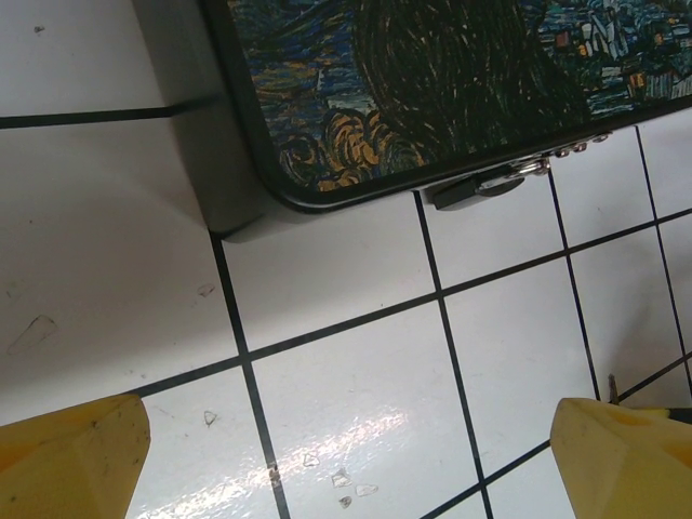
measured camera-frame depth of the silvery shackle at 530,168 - 167 millimetres
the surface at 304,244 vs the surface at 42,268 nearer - the surface at 42,268
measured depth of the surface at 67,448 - 69 millimetres
